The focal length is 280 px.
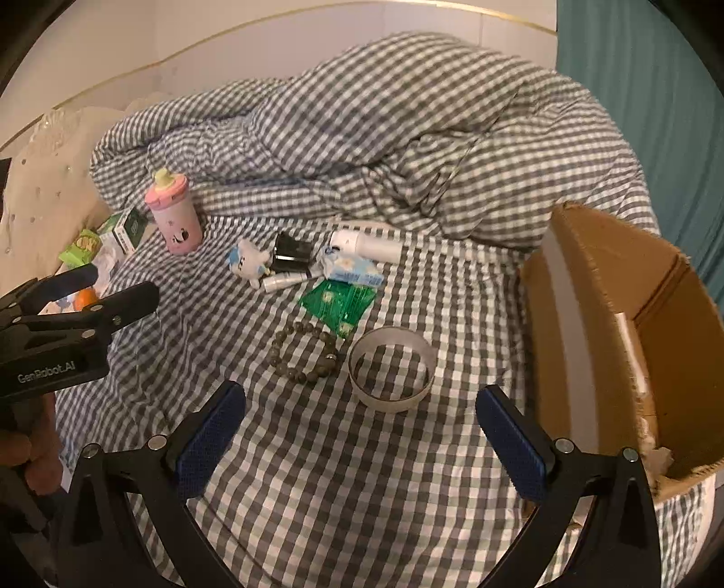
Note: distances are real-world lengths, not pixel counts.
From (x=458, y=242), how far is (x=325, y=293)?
21.8cm

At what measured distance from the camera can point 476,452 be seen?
0.211 meters

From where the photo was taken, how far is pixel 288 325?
0.315 m

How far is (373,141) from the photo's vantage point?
0.362m

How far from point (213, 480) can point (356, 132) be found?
46.1cm

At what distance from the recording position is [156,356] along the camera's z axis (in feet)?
0.937

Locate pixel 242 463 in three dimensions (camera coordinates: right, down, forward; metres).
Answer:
(-0.109, 0.146, 0.208)

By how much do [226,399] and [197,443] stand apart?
0.92 inches

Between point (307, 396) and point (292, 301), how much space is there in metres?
0.136

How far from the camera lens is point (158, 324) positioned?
1.040 ft

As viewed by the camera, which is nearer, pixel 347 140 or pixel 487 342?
pixel 487 342

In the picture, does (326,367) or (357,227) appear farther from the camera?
(357,227)

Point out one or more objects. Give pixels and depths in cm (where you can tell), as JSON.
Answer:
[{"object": "tissue pack", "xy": [351, 272], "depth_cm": 32.0}, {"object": "open cardboard box", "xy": [625, 317]}, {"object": "bead bracelet", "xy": [304, 352]}, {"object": "small plush toy", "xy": [248, 263], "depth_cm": 34.8}, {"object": "white tube", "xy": [365, 244], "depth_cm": 36.8}, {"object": "green packet", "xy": [338, 303], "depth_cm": 31.5}]

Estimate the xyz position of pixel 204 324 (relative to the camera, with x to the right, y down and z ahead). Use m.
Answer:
(-0.202, 0.027, 0.320)

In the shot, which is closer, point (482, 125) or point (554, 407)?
point (554, 407)

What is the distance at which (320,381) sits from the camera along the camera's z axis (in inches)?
10.63

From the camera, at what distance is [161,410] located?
0.233 m

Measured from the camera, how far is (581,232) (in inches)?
9.01
